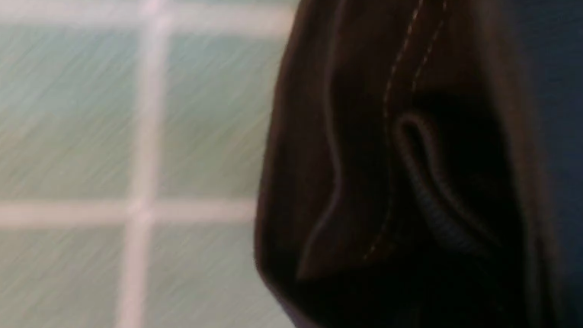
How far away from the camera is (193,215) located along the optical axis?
0.128 meters

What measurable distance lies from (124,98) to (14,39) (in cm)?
1.9

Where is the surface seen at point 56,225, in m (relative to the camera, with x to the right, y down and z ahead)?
(-0.041, 0.011, 0.118)

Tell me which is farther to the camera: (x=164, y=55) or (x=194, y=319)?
(x=194, y=319)

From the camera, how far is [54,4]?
0.098 m

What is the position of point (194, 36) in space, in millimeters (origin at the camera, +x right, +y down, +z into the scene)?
(-16, -21, 109)

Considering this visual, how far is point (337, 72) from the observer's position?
0.117 meters

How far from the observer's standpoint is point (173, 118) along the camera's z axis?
0.115 m

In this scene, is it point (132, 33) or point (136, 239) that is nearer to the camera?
point (132, 33)

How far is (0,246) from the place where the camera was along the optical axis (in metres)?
0.116

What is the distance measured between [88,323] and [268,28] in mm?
67

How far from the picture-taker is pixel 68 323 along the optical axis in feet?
0.430

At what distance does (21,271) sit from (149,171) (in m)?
0.029

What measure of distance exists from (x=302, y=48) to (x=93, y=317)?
0.217ft

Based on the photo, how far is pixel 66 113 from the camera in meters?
0.108

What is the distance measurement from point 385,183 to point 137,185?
44 mm

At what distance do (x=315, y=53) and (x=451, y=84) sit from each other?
2.4 centimetres

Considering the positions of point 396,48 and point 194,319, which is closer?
point 396,48

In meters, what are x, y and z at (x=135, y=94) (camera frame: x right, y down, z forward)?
(-0.025, -0.011, 0.110)

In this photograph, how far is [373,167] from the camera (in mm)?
124

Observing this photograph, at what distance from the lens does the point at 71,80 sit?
10.5 centimetres
